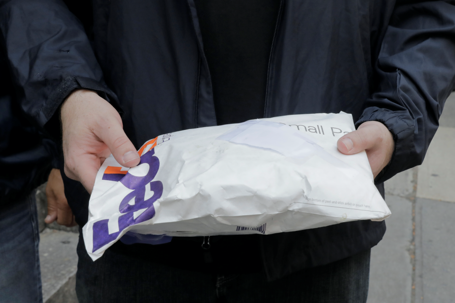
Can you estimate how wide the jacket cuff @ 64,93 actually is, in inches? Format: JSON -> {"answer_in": 3.5}
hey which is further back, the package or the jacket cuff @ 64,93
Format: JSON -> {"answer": "jacket cuff"}
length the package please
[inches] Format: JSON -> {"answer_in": 11.4}
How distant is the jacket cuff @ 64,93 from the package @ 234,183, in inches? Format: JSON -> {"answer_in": 9.6}
